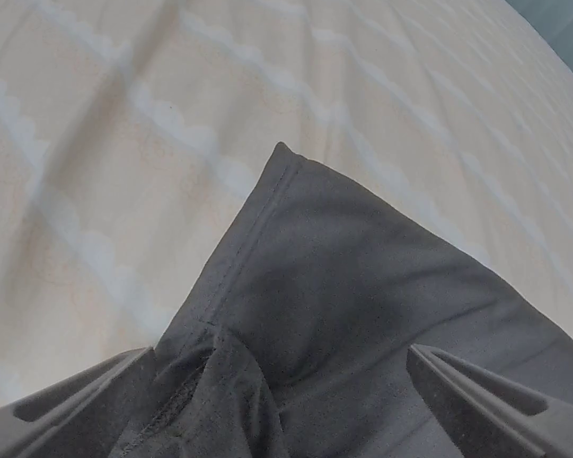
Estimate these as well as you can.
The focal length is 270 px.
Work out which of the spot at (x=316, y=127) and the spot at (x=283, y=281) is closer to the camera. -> The nearer one is the spot at (x=283, y=281).
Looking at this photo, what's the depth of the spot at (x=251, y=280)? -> It's 4.8 inches away.
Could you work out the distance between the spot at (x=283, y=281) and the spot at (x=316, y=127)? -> Estimated: 3.8 inches.
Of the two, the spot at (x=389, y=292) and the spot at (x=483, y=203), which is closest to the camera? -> The spot at (x=389, y=292).
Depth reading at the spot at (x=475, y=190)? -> Approximately 7.6 inches.
